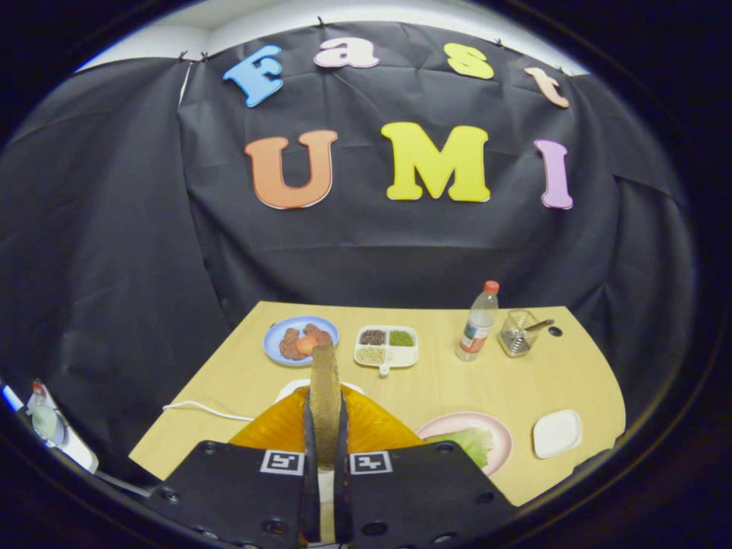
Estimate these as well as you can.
For this image, determine the depth of the point at (418, 444).
=> Approximately 7.4 cm.
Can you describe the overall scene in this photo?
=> A gripper reaches over a pale wooden table set with plates, a divided dish, a bottle and a metal holder. Behind the table hangs a black cloth decorated with large colorful letters.
Identify whichever of the pink plate seen at (496, 427) and the white tray seen at (386, 345) lies farther from the camera.
=> That's the white tray.
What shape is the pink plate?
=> Round
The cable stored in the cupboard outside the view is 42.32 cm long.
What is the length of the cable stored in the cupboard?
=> 42.32 cm
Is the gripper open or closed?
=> Closed on an object
